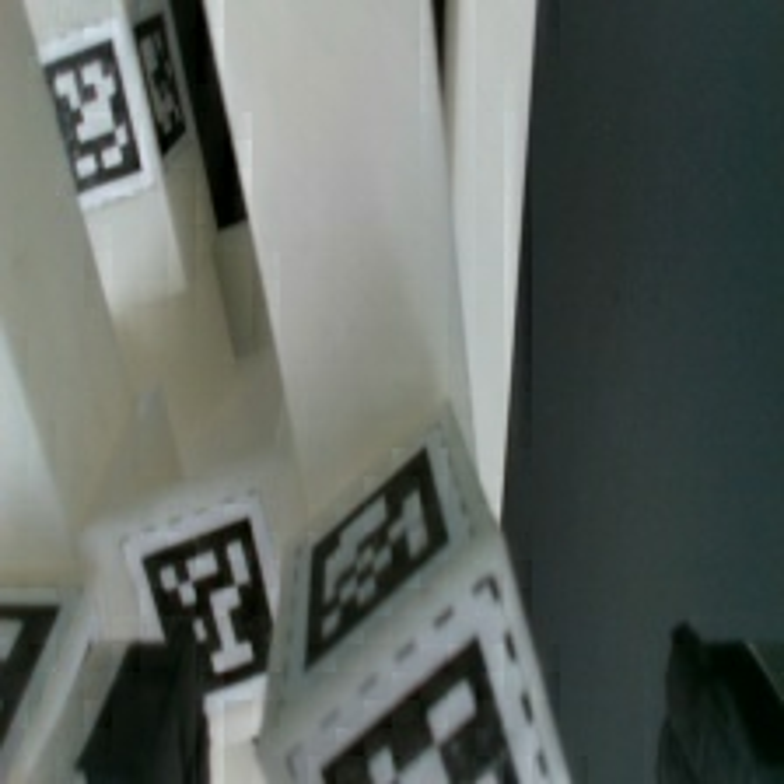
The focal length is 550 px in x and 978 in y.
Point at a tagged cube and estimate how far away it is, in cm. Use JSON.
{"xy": [404, 652], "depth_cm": 5.9}
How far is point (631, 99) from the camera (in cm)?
18.2
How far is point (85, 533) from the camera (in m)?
0.09
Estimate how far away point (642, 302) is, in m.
0.20
